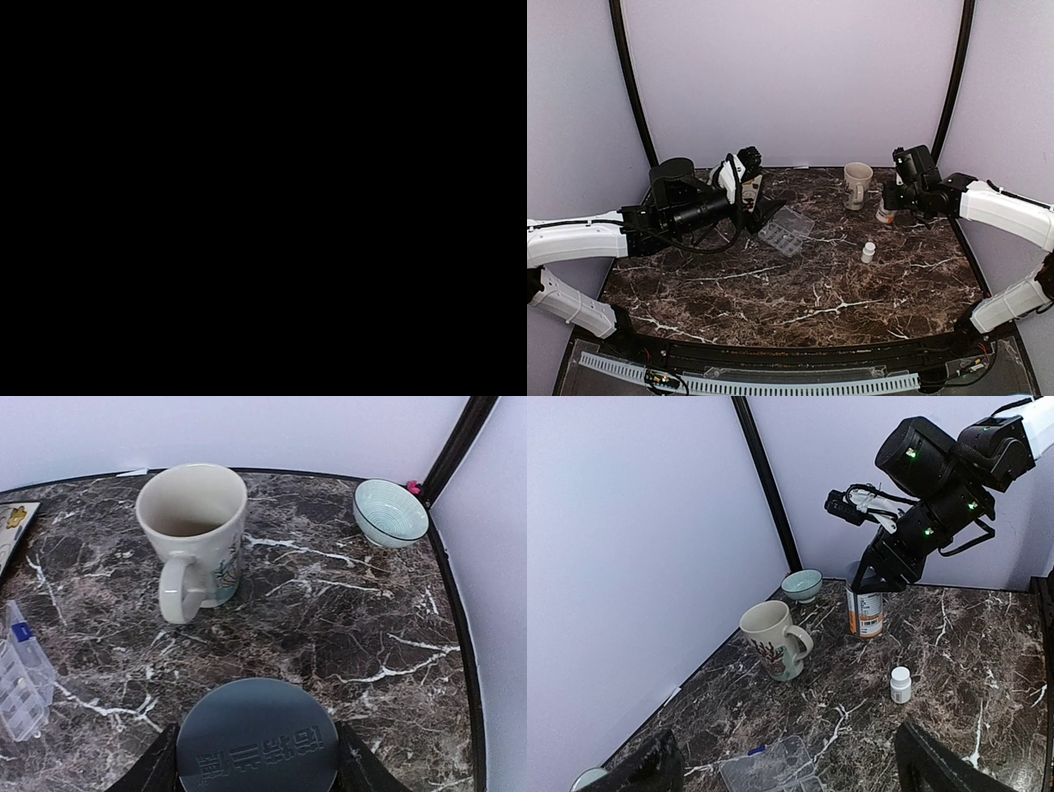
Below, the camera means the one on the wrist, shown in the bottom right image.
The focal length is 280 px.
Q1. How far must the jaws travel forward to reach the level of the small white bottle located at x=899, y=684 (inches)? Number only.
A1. 9.3

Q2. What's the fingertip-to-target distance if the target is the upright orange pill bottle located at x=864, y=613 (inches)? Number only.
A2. 12.9

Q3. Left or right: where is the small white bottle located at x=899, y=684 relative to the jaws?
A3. right

